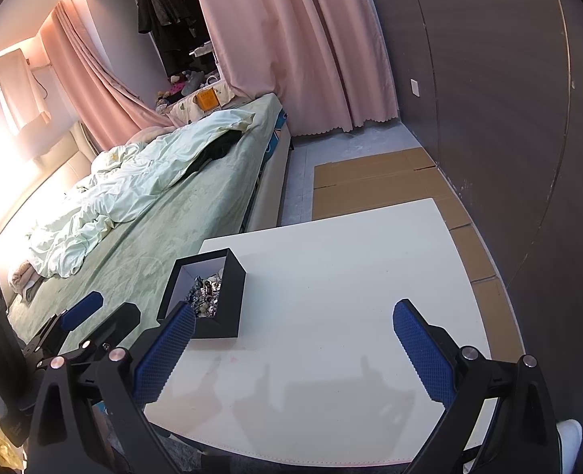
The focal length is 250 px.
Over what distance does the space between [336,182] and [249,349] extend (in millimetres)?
1132

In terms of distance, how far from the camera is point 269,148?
1127mm

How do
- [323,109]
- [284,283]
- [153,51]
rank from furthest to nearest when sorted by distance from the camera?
1. [153,51]
2. [323,109]
3. [284,283]

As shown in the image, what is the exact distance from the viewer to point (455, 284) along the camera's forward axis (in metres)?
0.256

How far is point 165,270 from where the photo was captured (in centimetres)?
47.8

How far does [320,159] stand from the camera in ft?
5.022

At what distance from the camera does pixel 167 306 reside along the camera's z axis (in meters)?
0.327

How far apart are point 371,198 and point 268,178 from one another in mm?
486

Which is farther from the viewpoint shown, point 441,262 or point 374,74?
point 374,74

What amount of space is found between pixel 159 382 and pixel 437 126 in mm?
1303

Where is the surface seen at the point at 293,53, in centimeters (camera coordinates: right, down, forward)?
(0.9, -114.6, 123.9)

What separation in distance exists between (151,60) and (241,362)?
9.544ft

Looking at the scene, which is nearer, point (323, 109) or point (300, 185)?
point (300, 185)

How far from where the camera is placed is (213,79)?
158.9cm

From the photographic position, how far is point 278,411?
227 mm

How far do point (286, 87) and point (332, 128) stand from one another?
45.2 centimetres

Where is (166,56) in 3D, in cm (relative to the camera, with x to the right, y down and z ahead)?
(-114.3, -163.9, 158.3)

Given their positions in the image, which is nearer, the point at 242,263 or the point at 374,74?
the point at 242,263

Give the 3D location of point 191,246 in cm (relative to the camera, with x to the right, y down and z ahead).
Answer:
(-21.8, 2.1, 51.2)

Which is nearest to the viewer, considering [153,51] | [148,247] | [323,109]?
[148,247]

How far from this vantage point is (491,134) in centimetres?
52.8

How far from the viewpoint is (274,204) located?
1047mm

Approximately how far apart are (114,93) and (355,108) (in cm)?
195.4
